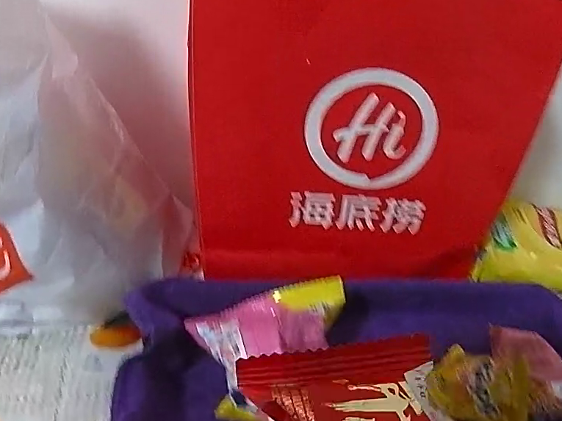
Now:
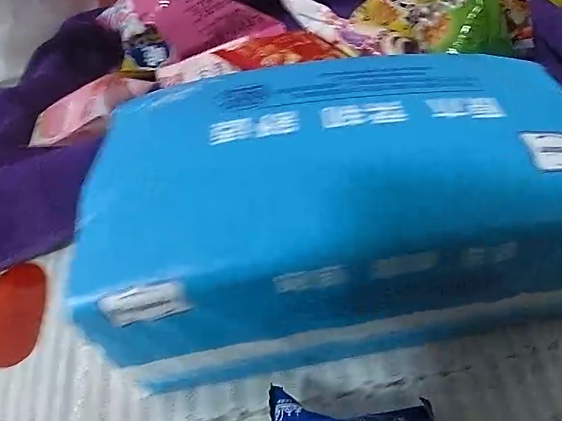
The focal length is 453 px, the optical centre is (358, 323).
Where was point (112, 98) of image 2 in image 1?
out of view
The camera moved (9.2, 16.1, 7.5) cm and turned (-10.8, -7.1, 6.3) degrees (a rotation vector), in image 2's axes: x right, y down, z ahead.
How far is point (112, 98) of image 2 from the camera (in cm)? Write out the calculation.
Match in image 1: out of view, so can't triangulate
Depth ≈ 17.7 cm
